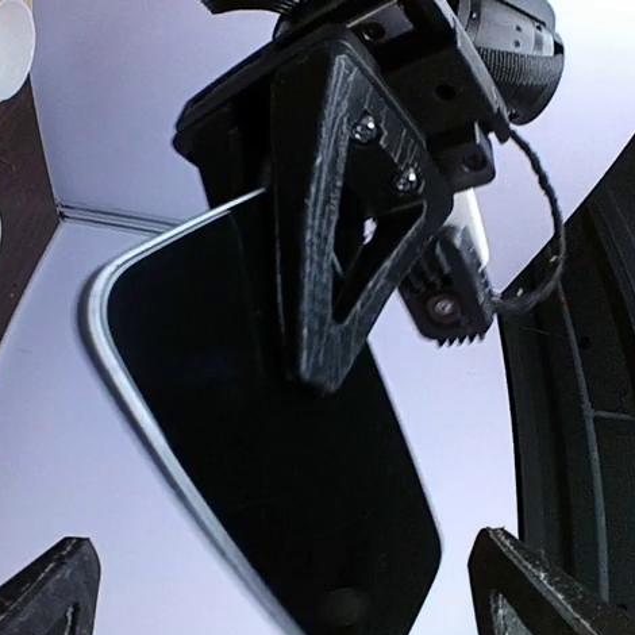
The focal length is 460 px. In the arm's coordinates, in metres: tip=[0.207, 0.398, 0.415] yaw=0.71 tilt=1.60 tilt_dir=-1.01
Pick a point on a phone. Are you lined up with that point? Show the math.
Phone: at (299, 480)
Going straight down, the gripper lands at: (284, 567)
Gap right in the picture ~ 0.015 m
Gap up in the picture ~ -0.013 m (measured in the arm's xy plane; from this camera angle, the point appears above the landing spot)
Picture right, in the arm's axes = (cos(yaw), sin(yaw)) = (cos(0.71), sin(0.71)) = (0.758, 0.652)
Picture up, in the arm's axes = (-sin(yaw), cos(yaw)) = (-0.652, 0.758)
Move = gap right * picture right + gap up * picture up = 0.015 * (0.758, 0.652) + (-0.013) * (-0.652, 0.758) = (0.020, 0.000) m
New position = tip + move = (0.207, 0.398) + (0.020, 0.000) = (0.227, 0.398) m
Distance to move = sqrt(0.020**2 + 0.000**2) = 0.02000 m
Lined up (within 0.02 m)? 0.02000 >= 0.02, so no
